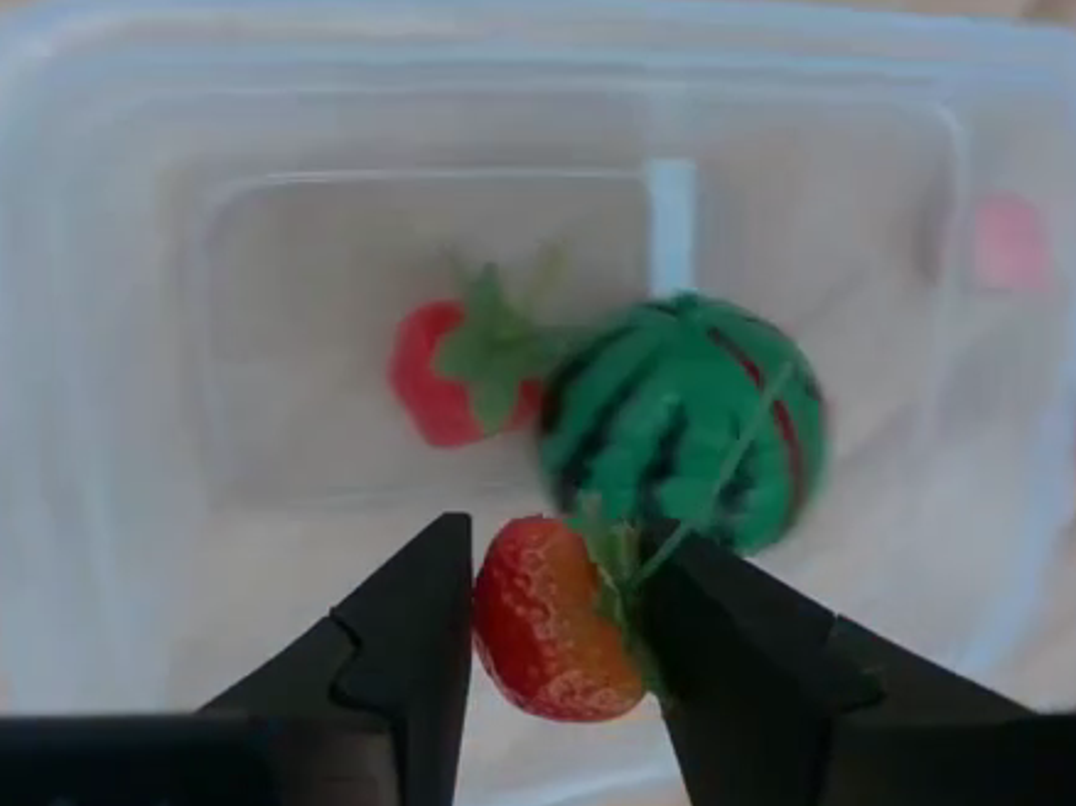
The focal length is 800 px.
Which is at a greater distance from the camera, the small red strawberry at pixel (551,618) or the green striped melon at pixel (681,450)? green striped melon
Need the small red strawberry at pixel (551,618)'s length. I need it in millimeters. 25
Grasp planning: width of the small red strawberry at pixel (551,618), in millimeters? 16
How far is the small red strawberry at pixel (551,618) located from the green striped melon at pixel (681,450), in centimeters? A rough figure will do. 7
